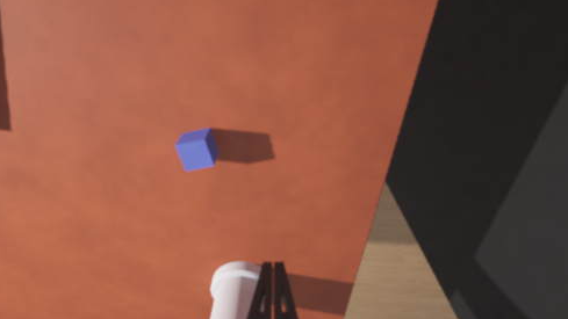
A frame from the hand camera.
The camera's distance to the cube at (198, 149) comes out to thirty-five centimetres.
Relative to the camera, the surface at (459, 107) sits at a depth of seventy-five centimetres.
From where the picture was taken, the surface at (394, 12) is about thirty-two centimetres away.
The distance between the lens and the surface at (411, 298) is one hundred eighty-eight centimetres.
